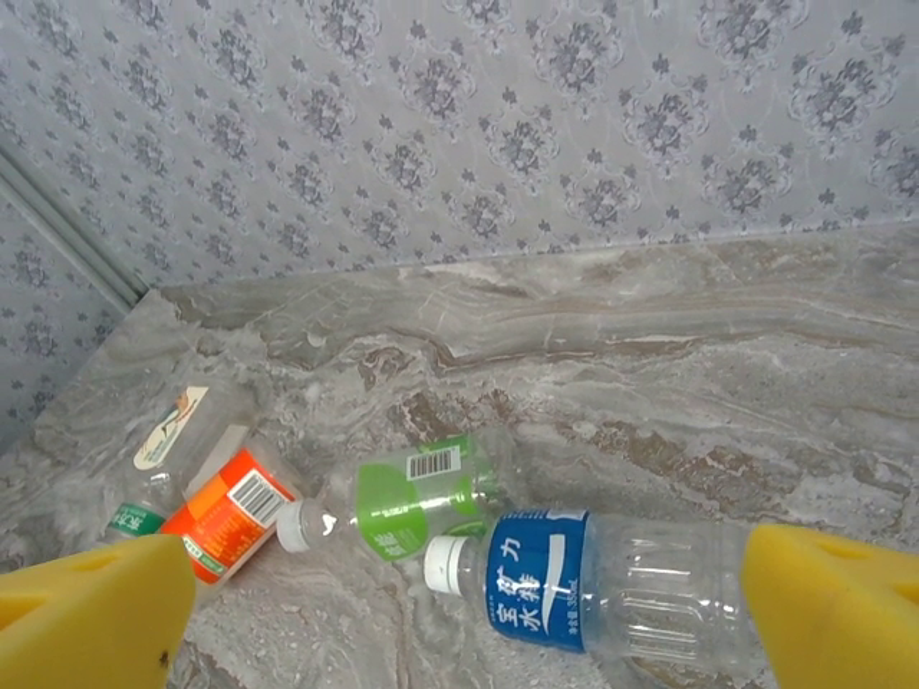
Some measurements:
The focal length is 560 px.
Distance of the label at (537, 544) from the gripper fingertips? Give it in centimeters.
19.2 cm
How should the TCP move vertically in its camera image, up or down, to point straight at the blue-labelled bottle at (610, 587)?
Down
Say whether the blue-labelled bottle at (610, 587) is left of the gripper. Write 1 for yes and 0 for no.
0
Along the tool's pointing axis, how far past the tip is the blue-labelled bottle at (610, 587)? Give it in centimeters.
11.3 cm
